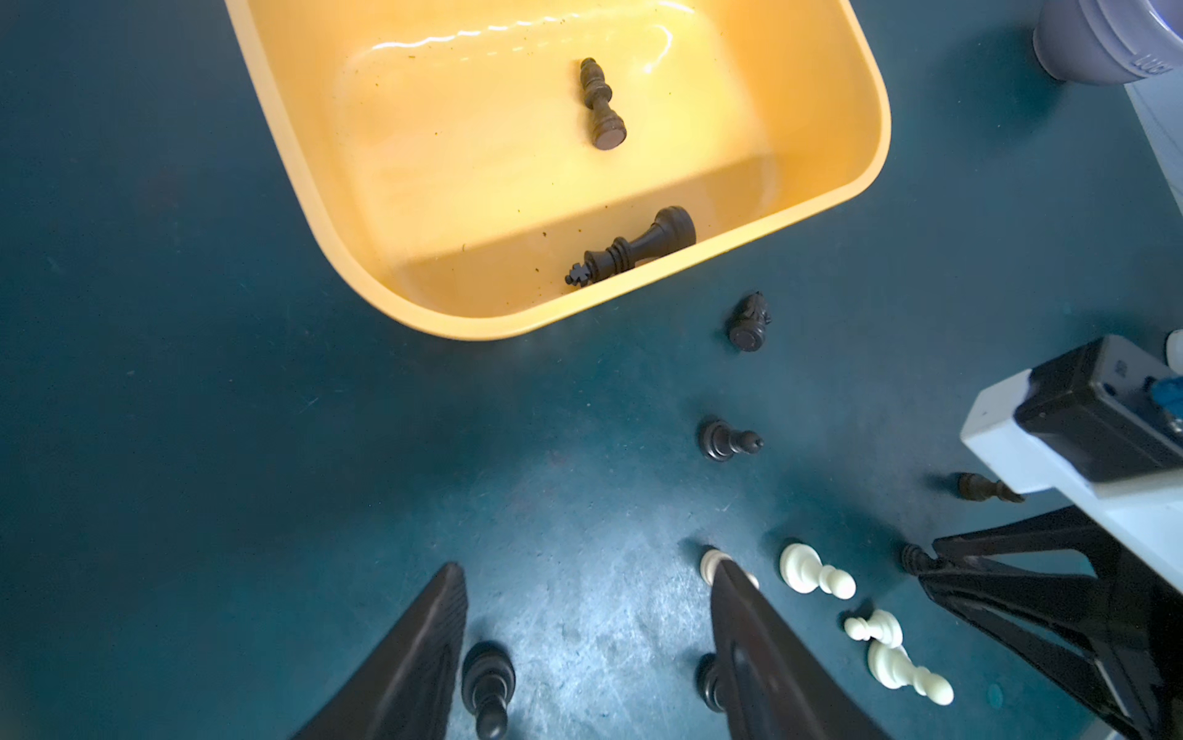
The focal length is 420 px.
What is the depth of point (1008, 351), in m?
0.274
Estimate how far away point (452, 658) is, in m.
0.078
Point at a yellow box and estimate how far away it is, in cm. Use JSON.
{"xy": [453, 180], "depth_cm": 19.1}
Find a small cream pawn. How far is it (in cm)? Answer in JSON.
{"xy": [881, 628], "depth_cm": 20.9}
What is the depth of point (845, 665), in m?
0.210
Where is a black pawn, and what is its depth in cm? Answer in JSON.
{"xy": [721, 440], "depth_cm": 20.0}
